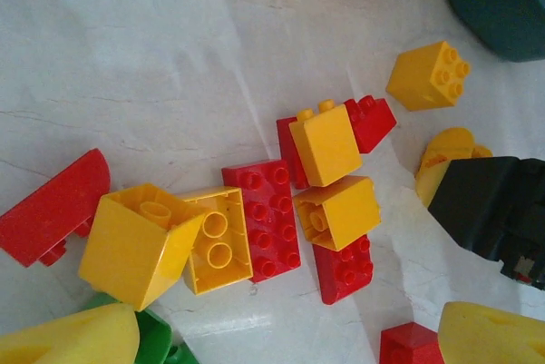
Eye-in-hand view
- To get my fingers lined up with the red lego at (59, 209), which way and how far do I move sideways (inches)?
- left by 3.4 in
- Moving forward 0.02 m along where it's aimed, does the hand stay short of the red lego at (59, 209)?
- yes
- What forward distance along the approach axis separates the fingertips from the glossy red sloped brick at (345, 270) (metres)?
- ~0.110 m
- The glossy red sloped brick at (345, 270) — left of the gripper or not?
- no
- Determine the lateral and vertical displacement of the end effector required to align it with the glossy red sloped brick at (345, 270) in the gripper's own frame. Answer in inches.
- right by 1.5 in, down by 2.8 in
